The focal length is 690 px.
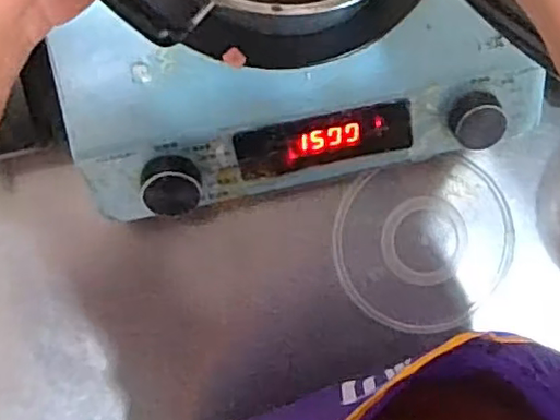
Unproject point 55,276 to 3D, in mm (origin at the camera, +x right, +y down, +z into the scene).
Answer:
(-169, 50, 564)

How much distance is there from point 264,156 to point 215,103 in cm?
5.1

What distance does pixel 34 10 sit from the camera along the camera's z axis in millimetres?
265

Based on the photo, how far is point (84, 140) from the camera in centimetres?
47.8

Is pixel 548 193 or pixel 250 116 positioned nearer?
pixel 250 116

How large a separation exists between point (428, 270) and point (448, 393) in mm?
149

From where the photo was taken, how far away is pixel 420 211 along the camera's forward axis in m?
0.544

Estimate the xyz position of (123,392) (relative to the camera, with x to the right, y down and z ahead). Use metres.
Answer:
(-0.115, 0.137, 0.555)

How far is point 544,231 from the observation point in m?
0.558

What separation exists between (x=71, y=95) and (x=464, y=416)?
0.322 metres

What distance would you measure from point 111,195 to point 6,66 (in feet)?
0.710

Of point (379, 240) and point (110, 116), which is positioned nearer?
point (110, 116)

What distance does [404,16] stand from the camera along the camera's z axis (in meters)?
0.468

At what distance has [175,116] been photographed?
47.5cm

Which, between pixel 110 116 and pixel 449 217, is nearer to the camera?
pixel 110 116

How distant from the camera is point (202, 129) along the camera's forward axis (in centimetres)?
47.4

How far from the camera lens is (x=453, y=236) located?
1.794 feet

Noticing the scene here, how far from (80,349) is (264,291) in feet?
0.475

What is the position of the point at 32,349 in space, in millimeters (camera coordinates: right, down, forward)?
(-184, 104, 564)

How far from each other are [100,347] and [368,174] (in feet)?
0.801

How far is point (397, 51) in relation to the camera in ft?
1.542
